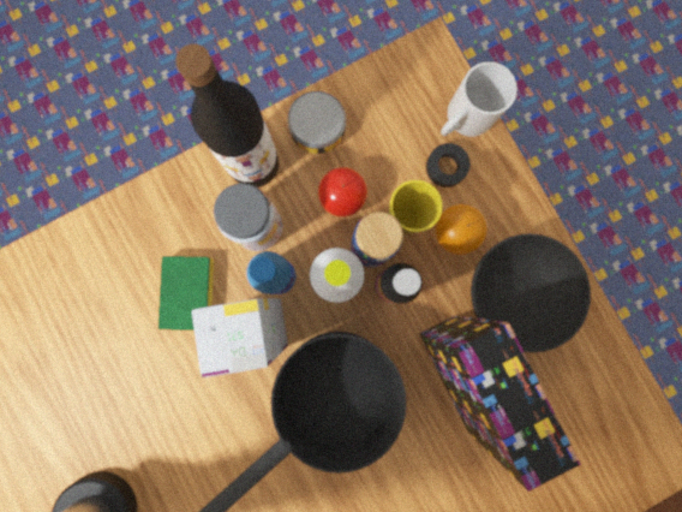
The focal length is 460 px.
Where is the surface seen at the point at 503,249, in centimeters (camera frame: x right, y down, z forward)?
(23.2, -0.9, 66.2)

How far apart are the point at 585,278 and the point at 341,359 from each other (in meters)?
0.353

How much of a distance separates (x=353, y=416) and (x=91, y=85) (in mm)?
1567

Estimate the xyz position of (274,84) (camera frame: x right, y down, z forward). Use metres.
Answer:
(-0.237, -0.606, 1.649)

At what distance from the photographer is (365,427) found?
660 mm

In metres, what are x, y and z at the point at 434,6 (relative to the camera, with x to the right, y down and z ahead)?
(0.335, -0.897, 1.686)

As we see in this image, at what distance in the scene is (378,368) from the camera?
668 mm

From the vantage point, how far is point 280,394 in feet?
2.086

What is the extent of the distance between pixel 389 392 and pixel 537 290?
264 mm

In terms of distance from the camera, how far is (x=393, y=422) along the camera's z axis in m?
0.611

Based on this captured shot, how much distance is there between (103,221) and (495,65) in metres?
0.601

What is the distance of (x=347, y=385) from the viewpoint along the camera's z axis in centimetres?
66.5

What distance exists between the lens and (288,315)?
677mm

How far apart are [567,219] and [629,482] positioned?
1123 millimetres

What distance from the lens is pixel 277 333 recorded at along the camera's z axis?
0.583 metres

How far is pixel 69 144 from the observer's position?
161.8cm

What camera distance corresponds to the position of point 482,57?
1.670 metres

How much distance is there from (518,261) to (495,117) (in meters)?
0.208
